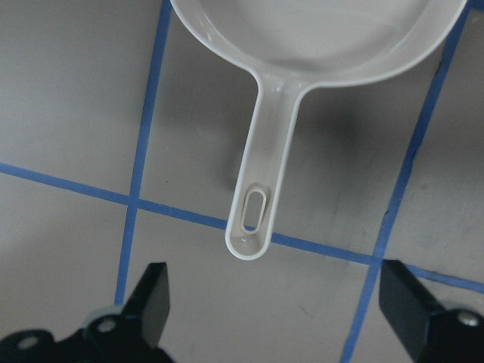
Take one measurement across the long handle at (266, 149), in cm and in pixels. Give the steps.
Real size ≈ 13.6 cm
Opposite edges: (243, 258), (282, 79)
Apparent size = √((282 − 243)² + (258 − 79)²) = 183 px
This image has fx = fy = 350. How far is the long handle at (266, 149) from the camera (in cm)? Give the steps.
Depth = focal length × real size ÷ apparent size = 350 × 13.6 ÷ 183 = 26.0 cm
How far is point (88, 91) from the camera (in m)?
0.319
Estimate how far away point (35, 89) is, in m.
0.323
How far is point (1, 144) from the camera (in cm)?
33.7
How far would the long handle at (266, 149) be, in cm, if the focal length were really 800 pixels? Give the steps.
Depth = focal length × real size ÷ apparent size = 800 × 13.6 ÷ 183 = 59.5 cm
